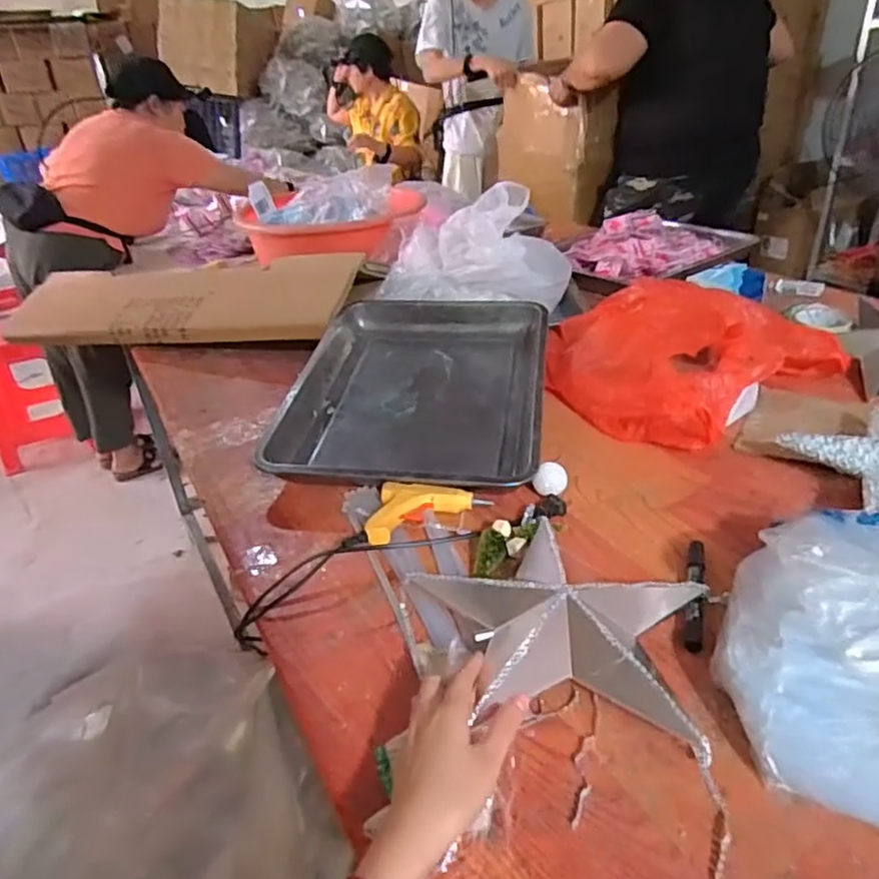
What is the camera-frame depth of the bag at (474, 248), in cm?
112.3
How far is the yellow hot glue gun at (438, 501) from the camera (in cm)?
70.1
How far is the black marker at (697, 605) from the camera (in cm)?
58.0
